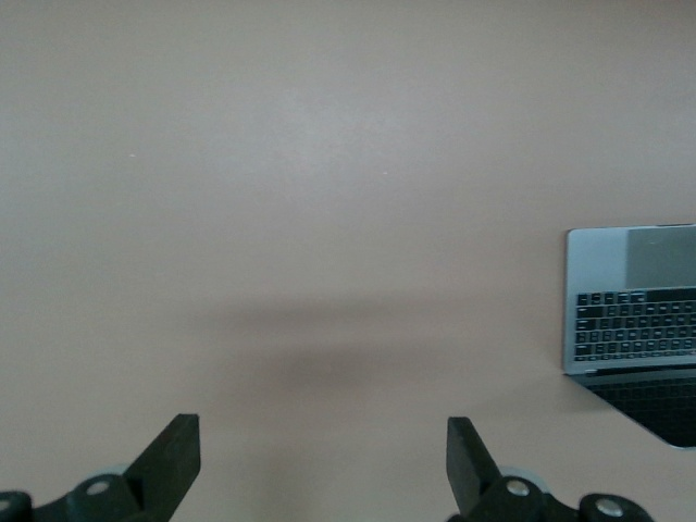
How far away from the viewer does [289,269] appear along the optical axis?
0.571 metres

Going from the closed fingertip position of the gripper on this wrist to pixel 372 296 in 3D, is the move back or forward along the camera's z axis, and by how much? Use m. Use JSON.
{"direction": "forward", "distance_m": 0.417}

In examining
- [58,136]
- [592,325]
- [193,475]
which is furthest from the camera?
[592,325]

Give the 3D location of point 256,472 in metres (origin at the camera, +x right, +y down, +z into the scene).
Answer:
(-0.139, 0.301, 0.610)

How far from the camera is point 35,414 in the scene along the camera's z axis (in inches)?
23.00

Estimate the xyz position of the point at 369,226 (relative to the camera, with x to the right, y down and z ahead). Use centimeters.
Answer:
(2.4, -5.2, 56.7)

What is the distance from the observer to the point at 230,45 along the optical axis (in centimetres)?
52.7

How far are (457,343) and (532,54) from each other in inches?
15.64

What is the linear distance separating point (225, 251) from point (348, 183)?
0.616 feet

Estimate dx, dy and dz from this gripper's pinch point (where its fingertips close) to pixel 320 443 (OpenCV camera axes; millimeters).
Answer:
(-35, 194, 443)

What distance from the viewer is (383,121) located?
0.549 m

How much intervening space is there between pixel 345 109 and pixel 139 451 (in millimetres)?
557

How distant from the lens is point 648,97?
560 mm

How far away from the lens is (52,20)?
0.514 m

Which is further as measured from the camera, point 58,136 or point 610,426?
point 610,426

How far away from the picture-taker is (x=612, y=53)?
0.549 metres

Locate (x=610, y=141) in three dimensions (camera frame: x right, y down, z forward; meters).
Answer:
(0.351, -0.168, 0.566)

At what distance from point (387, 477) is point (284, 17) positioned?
64.7 cm

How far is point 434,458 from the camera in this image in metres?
0.619

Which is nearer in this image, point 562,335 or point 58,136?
point 58,136

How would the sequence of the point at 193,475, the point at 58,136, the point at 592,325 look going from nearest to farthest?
the point at 193,475, the point at 58,136, the point at 592,325

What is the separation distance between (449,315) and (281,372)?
0.249 metres

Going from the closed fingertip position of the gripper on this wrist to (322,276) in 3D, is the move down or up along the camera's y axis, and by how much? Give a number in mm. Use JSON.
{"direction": "up", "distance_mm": 47}

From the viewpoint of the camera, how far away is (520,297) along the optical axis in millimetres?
591

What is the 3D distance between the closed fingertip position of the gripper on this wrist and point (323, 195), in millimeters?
425

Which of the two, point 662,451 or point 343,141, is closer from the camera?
point 343,141

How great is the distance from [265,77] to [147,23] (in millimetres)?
158
